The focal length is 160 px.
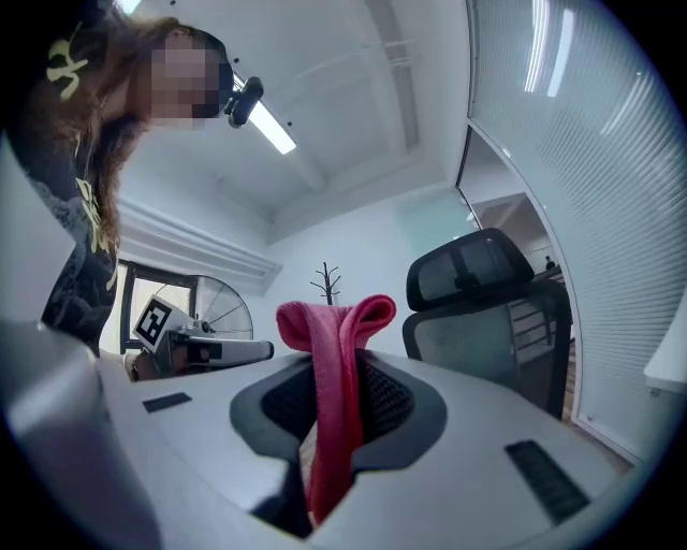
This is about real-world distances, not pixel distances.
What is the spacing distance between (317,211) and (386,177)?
122.9cm

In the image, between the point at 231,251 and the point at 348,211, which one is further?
the point at 348,211

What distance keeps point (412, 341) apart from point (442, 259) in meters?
0.311

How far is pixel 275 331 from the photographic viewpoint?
2302 mm

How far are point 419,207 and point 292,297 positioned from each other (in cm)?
213.2

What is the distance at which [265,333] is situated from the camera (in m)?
2.369

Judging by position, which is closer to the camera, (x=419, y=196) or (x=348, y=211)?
(x=419, y=196)

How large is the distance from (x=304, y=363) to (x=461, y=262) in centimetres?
49.7

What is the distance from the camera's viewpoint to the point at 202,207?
69.39 inches

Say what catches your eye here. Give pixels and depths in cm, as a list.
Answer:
- fabric (334, 366): 8.2 cm
- backrest (487, 312): 39.3 cm

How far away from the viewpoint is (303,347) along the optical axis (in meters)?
0.096

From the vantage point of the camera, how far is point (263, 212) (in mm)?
2845

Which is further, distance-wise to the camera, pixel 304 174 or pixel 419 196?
pixel 304 174

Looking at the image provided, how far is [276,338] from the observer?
7.433ft

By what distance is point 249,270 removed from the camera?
2.454 meters

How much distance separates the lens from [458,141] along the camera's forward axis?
1.179 meters

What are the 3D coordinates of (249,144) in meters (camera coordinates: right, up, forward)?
(-1.323, 1.729, 1.695)

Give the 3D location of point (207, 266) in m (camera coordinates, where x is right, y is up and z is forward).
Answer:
(-1.958, 0.049, 1.887)
